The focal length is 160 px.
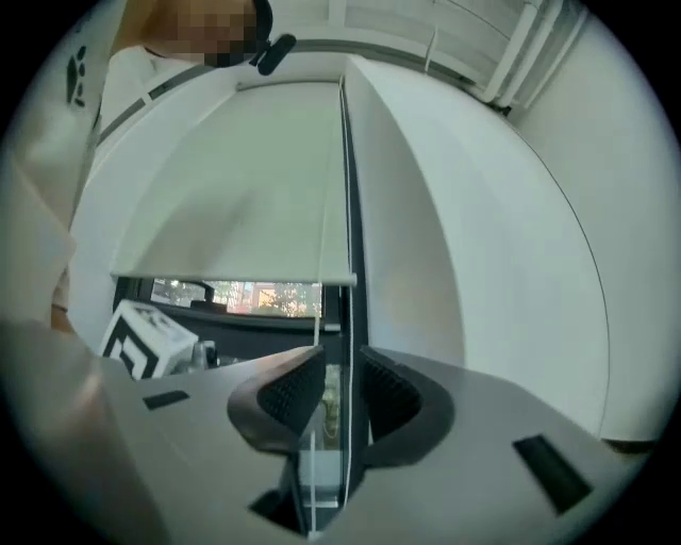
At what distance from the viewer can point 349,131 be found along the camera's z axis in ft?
1.462

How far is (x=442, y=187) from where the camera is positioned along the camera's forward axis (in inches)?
4.19

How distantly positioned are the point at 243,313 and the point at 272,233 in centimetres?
19.9

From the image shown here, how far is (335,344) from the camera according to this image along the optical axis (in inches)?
12.54

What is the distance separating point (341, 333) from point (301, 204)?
0.948 feet

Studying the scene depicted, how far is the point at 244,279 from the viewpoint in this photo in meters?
0.266

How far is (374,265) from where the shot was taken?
27.5cm

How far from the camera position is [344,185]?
0.359 meters

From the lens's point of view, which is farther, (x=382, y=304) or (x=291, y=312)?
(x=291, y=312)

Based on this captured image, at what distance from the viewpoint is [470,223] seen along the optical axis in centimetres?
9.7

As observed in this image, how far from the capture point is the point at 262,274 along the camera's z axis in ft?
0.896

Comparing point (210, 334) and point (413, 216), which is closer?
point (413, 216)

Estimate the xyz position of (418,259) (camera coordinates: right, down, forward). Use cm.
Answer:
(6.5, -0.9, 12.7)

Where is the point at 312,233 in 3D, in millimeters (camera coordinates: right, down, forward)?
(-57, -72, 309)

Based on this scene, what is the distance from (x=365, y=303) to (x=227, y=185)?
0.432 m

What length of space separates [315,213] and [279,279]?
0.155m

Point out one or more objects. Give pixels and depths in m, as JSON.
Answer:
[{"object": "blind", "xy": [235, 193], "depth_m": 0.321}]

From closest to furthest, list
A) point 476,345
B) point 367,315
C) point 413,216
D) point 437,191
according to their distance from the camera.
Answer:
point 476,345 → point 437,191 → point 413,216 → point 367,315
